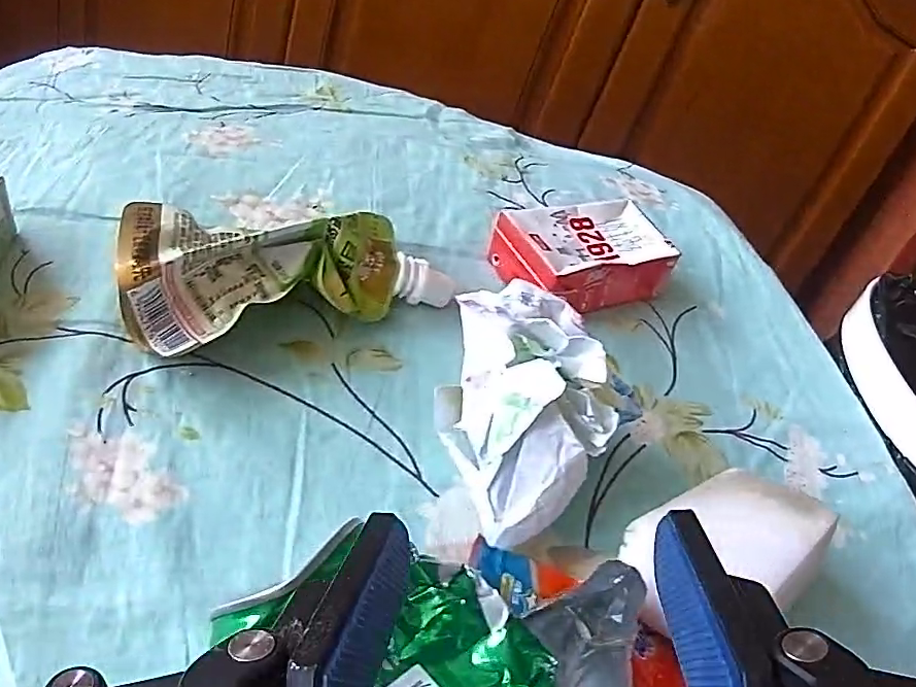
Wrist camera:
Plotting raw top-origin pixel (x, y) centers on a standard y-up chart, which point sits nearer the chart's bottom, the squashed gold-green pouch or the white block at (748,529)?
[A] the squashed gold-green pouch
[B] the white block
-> [A]
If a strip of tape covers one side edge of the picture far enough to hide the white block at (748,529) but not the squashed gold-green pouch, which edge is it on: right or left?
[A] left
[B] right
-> [B]
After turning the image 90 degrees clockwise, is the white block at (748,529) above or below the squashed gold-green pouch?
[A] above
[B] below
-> [B]
